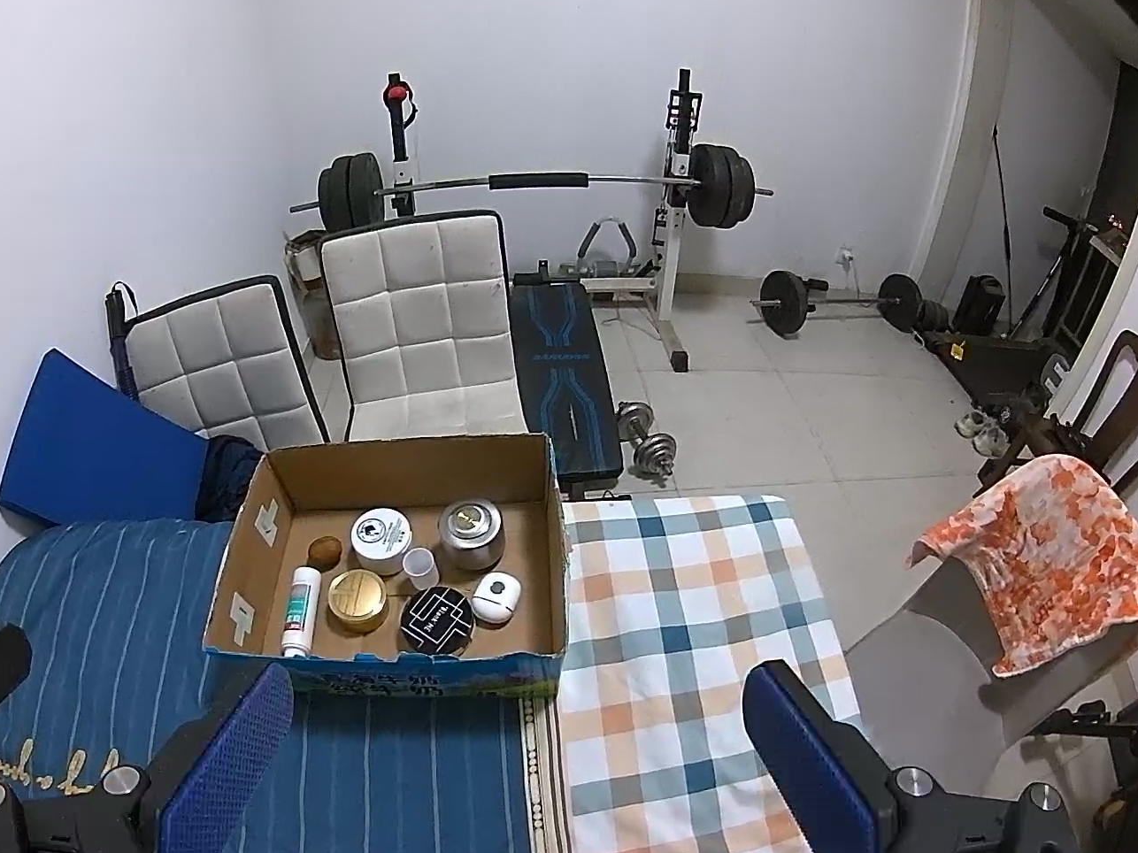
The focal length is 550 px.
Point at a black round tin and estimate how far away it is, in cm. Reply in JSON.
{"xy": [437, 617], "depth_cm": 51.6}
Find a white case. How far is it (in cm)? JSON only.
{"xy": [497, 597], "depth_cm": 53.2}
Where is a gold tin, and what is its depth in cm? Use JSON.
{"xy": [356, 599], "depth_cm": 53.2}
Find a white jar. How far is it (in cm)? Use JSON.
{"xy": [380, 535], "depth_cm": 56.8}
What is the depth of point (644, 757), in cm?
44.9
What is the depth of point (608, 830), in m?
0.41
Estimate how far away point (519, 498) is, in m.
0.62
